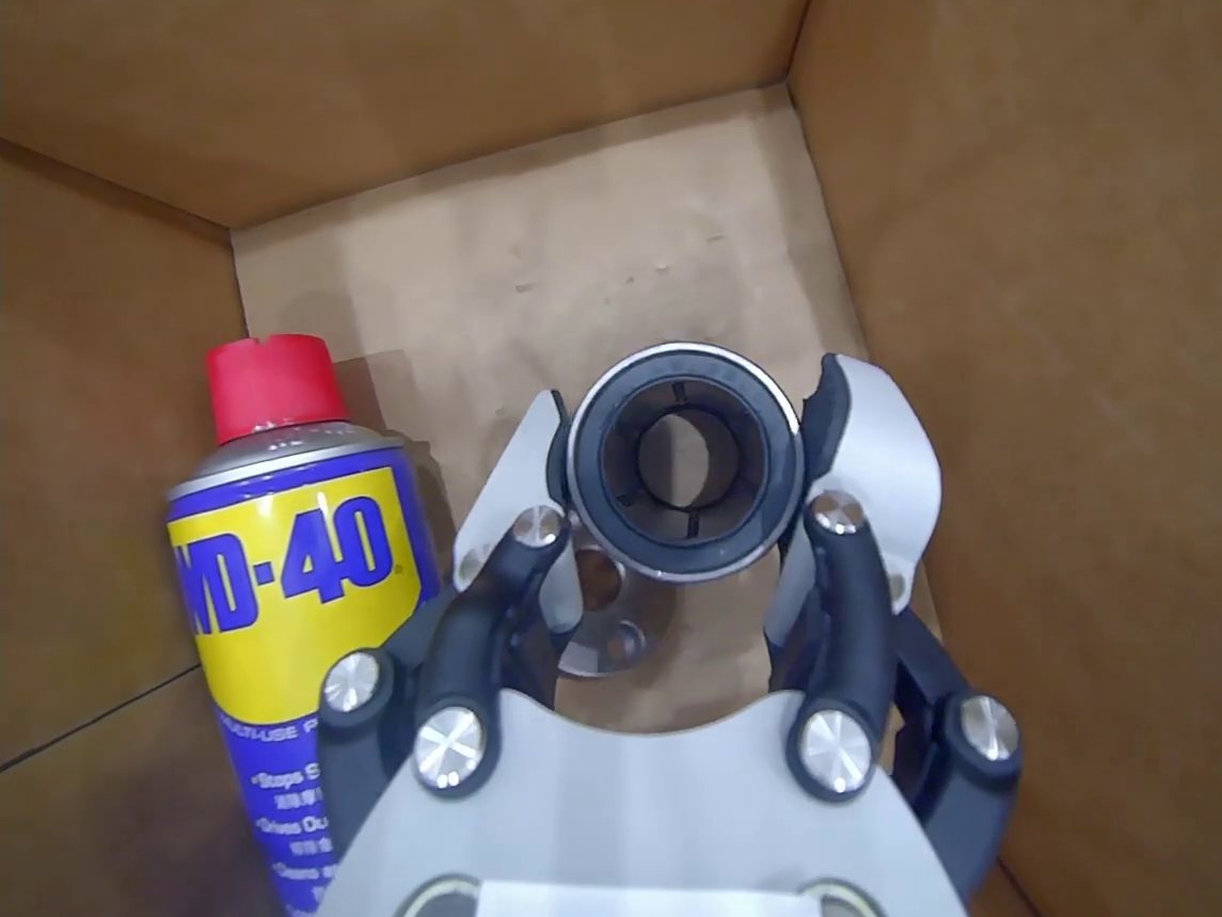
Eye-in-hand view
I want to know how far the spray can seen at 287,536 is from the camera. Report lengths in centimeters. 12.2
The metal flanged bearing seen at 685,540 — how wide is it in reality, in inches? 1.9
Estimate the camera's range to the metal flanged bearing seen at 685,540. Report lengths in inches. 4.2
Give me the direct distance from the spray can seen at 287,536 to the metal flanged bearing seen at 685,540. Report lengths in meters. 0.098
